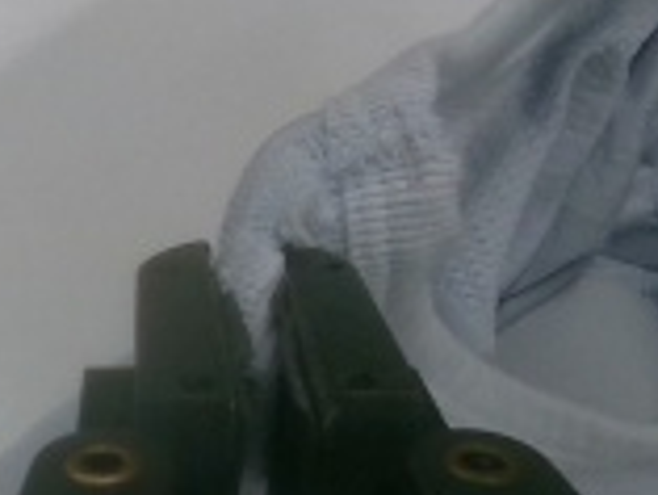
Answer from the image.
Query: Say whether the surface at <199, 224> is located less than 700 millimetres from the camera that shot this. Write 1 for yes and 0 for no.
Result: 1
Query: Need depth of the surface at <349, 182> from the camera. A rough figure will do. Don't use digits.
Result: One hundred twenty-six millimetres
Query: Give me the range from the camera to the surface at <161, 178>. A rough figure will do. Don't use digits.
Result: Three hundred thirty-three millimetres
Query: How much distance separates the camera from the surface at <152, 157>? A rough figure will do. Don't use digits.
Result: Three hundred thirty-six millimetres
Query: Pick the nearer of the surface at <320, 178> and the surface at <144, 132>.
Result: The surface at <320, 178>
